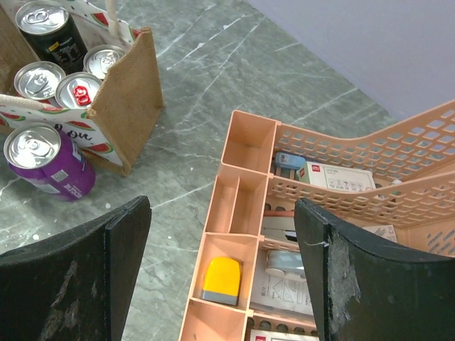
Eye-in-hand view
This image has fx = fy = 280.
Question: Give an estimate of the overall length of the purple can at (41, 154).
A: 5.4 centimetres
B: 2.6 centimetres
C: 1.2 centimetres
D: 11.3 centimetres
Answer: D

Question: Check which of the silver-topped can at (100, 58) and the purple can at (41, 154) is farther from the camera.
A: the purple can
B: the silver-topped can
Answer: B

